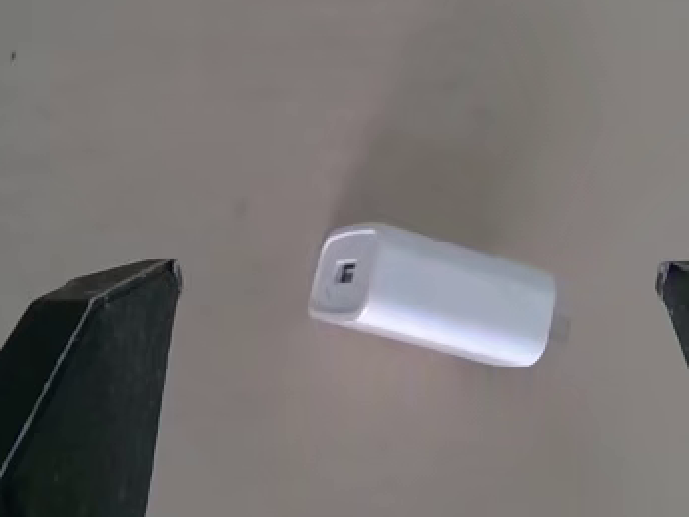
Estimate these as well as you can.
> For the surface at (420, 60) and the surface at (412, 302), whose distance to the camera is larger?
The surface at (420, 60)
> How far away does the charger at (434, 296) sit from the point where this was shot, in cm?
18.4 cm
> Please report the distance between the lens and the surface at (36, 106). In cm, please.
18.0 cm
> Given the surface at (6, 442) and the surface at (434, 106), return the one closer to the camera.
The surface at (6, 442)
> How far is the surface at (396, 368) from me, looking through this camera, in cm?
21.0 cm
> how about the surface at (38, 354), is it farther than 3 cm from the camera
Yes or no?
Yes
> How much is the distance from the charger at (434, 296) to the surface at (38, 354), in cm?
12.3 cm
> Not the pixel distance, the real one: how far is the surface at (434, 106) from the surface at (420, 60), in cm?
1.4 cm
